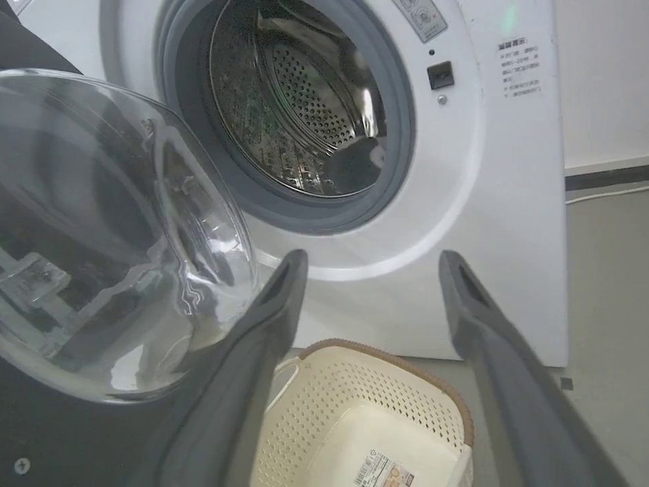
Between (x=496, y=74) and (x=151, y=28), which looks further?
(x=151, y=28)

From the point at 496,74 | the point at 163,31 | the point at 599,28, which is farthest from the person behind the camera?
the point at 599,28

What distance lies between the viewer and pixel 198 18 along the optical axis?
36.4 centimetres

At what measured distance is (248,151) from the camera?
1.893 ft

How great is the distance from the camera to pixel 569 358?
49.9cm

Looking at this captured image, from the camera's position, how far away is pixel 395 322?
0.549 metres

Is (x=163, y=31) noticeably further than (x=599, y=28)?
No

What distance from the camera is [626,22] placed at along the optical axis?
1.828ft

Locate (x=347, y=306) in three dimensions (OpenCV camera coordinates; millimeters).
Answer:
(39, 107, 568)

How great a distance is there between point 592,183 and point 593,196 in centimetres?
3.9

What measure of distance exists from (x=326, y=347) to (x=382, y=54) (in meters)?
0.427

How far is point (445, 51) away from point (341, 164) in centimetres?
29.1

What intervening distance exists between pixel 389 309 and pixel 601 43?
27.49 inches

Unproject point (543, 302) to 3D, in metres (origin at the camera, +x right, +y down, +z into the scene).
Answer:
(0.283, 0.077, 0.400)

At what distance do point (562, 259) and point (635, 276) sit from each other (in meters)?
0.374

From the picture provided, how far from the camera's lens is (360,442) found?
0.545 meters

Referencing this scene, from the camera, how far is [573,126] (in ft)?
2.329

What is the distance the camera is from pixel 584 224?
700 millimetres

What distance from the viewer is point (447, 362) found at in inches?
22.80

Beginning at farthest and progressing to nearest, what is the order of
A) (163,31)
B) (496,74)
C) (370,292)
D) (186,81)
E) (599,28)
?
(599,28) → (370,292) → (186,81) → (163,31) → (496,74)

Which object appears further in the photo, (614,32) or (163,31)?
(614,32)

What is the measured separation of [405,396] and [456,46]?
471 millimetres

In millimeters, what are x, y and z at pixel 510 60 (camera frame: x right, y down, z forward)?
(154, -153, 255)
